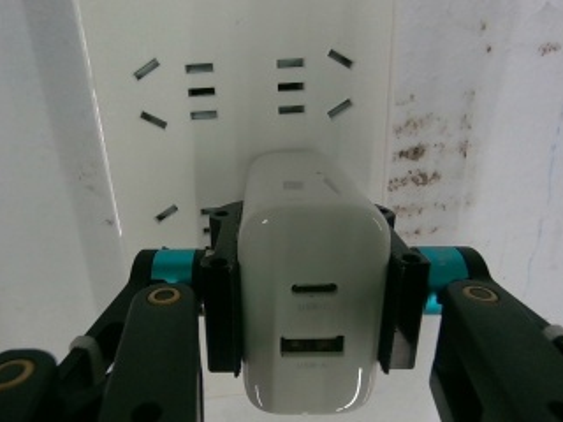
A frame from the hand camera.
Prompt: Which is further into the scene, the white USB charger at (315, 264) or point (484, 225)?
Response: Point (484, 225)

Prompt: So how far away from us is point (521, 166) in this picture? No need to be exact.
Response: Roughly 16 cm

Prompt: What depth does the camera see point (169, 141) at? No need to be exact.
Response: Roughly 11 cm

